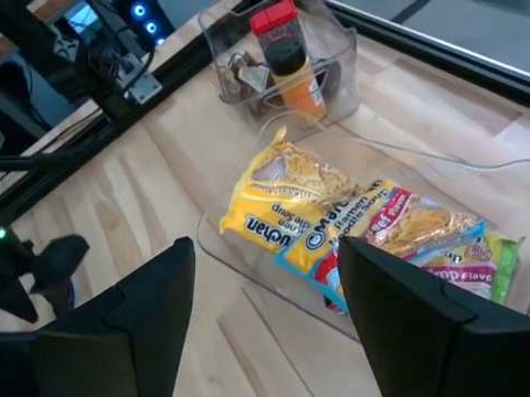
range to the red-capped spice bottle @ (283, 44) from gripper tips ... 37cm
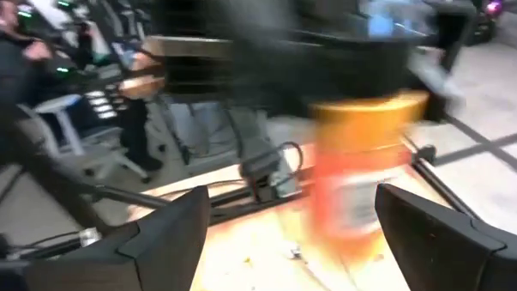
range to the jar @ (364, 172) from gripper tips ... 4cm
